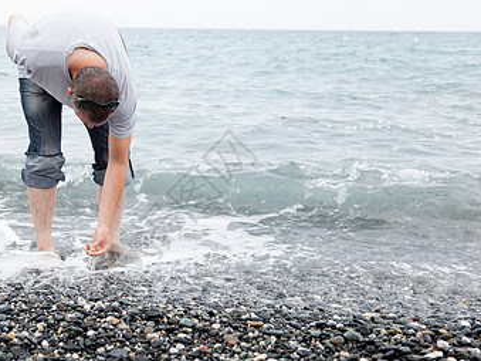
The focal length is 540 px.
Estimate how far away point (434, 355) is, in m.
2.979
